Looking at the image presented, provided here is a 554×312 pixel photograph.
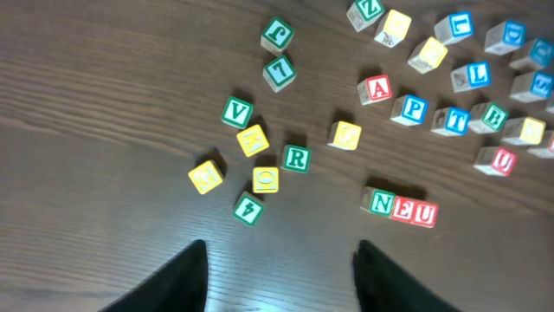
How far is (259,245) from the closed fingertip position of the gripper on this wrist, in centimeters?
28.6

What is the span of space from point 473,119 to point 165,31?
16.70 inches

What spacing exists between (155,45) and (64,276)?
308 mm

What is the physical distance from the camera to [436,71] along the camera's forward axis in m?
0.391

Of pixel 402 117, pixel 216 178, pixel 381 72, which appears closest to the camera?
pixel 216 178

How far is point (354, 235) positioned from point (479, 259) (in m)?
0.192

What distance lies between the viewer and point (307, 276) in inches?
14.75

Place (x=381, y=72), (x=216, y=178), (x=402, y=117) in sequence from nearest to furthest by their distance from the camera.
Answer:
(x=216, y=178) → (x=402, y=117) → (x=381, y=72)

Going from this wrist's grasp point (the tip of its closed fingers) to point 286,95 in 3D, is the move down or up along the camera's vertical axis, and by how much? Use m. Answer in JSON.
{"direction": "up", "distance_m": 0.113}

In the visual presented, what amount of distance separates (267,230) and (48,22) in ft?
1.222

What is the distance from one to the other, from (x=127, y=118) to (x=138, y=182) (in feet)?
0.266

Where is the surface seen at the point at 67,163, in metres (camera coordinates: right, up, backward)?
(-0.259, -0.009, -0.342)

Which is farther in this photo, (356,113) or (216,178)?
(356,113)

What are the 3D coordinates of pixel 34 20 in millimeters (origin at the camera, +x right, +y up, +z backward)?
(-296, 164, -337)

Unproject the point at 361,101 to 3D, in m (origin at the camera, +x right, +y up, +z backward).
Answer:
(0.111, 0.074, -0.379)

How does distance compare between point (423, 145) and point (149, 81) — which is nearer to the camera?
point (149, 81)

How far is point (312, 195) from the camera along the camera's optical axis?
0.374 metres

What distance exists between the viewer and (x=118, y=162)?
34.8 cm

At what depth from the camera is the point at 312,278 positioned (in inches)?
14.78

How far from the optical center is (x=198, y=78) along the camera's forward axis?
1.173ft

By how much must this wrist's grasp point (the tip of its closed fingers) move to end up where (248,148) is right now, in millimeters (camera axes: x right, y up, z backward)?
(-35, 43, -240)

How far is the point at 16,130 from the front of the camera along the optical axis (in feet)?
1.101

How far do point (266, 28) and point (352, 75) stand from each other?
0.130m

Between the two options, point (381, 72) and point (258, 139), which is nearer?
point (258, 139)

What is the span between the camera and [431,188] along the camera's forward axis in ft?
1.285

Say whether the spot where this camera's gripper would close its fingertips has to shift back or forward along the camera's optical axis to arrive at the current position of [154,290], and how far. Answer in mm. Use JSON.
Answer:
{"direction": "back", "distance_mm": 31}

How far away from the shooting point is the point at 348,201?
1.245ft
